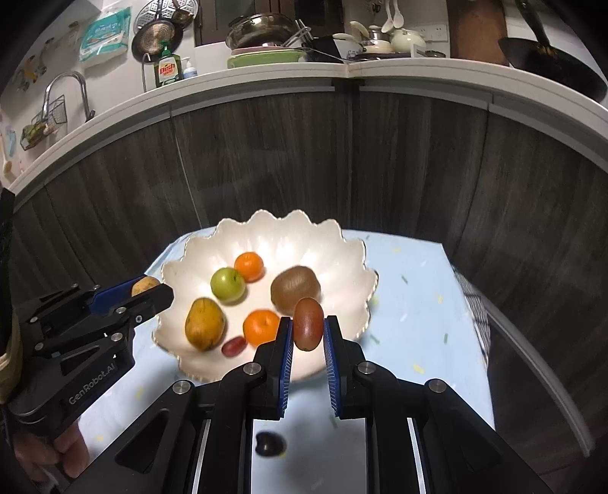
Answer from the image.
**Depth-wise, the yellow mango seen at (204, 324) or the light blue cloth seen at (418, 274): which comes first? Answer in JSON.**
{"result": "yellow mango"}

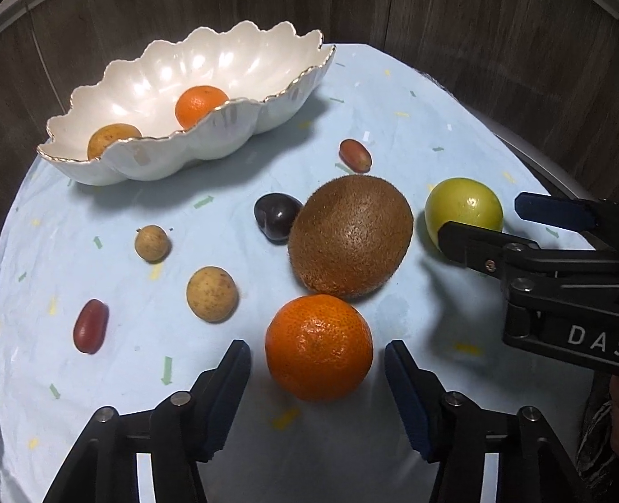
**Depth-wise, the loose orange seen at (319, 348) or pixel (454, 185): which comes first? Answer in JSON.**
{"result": "loose orange seen at (319, 348)"}

